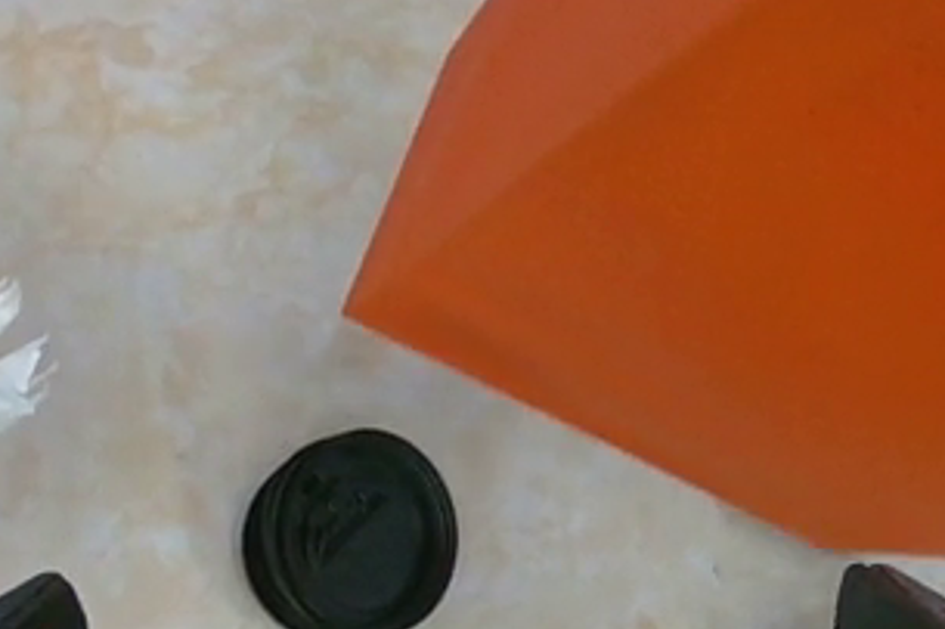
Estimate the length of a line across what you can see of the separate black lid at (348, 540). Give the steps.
Actual size: about 9.8 cm
Opposite edges: (248, 574), (451, 507)
Size in pixels = sqrt((451 - 248)^2 + (574 - 507)^2) = 214 px
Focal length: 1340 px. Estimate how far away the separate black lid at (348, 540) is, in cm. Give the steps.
Distance = focal length * actual size / size in pixels = 1340 * 9.8 / 214 = 61.4 cm
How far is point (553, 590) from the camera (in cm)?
67.6
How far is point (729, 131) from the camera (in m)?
0.275
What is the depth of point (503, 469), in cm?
68.9
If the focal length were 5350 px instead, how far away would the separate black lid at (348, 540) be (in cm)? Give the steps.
Distance = focal length * actual size / size in pixels = 5350 * 9.8 / 214 = 245.0 cm
